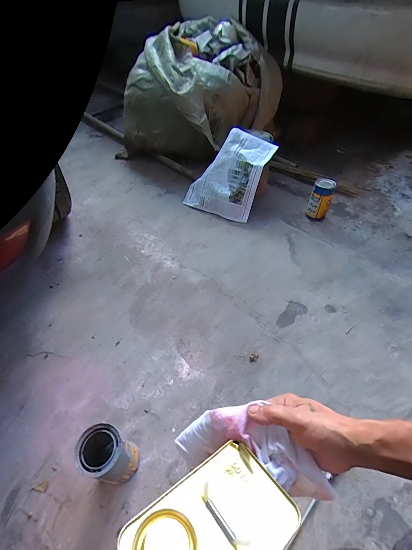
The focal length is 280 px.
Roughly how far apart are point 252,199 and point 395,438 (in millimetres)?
777

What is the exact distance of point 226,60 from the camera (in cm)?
102.6

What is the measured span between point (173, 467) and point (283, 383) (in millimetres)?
280

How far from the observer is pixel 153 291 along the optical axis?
80.1 cm

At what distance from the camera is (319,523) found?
46.6 centimetres

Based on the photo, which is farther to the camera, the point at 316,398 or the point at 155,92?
the point at 155,92

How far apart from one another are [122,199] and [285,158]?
68.6 cm

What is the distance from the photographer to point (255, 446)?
0.35 m

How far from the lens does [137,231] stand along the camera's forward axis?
96.8cm

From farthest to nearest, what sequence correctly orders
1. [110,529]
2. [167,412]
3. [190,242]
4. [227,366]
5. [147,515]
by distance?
[190,242] → [227,366] → [167,412] → [110,529] → [147,515]

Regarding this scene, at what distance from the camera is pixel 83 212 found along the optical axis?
3.446 ft

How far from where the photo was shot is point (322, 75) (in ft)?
3.48

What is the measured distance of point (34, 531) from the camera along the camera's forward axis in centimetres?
47.3

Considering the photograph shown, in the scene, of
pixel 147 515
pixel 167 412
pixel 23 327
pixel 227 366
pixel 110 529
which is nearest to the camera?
pixel 147 515

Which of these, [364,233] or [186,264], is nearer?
[186,264]

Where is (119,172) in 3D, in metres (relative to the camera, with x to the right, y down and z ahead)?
(-0.385, -0.455, 1.247)

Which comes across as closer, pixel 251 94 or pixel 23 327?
pixel 23 327

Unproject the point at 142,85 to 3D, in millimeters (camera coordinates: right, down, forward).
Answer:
(-237, -709, 1054)

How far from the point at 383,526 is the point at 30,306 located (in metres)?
0.90

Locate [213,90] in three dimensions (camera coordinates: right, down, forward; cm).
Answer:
(2.4, -63.8, 97.3)

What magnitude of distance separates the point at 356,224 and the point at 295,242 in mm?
259

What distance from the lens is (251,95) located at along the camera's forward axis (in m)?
1.04

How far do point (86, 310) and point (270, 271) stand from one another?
0.54 m
